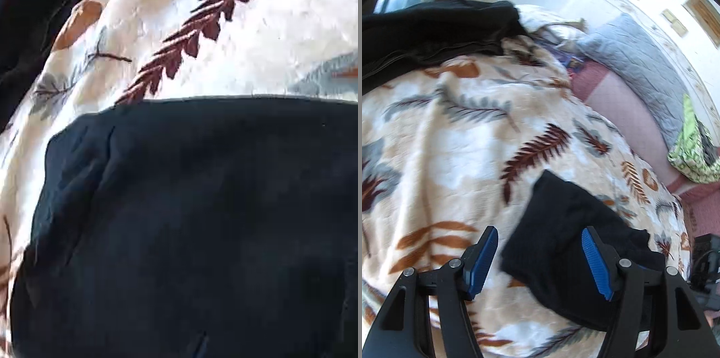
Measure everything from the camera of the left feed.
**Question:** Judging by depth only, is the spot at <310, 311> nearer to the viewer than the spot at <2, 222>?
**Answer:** yes

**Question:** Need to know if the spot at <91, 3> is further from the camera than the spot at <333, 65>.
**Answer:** yes

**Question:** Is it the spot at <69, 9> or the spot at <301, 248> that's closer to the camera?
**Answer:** the spot at <301, 248>

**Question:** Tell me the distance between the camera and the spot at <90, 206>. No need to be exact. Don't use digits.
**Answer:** twenty centimetres

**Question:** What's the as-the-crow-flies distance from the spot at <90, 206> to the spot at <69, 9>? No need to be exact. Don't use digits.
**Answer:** forty centimetres

